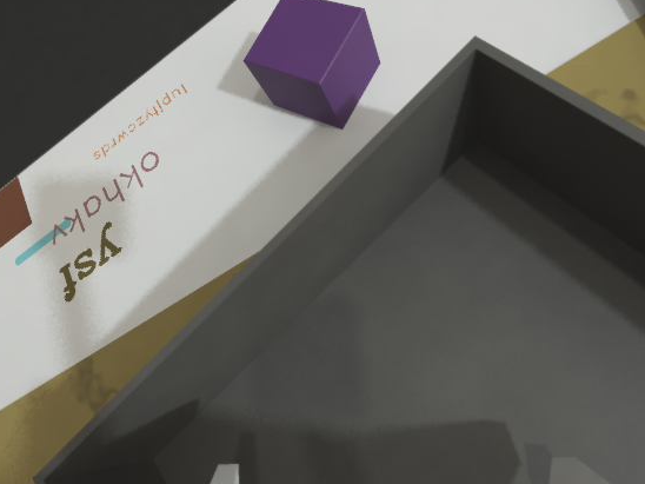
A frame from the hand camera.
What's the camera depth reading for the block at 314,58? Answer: 16.6 cm or so.
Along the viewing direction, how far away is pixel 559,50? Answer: Around 17.6 cm.
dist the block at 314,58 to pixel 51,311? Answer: Somewhere around 15.8 cm.
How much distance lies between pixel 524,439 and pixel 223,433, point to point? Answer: I get 9.4 cm.
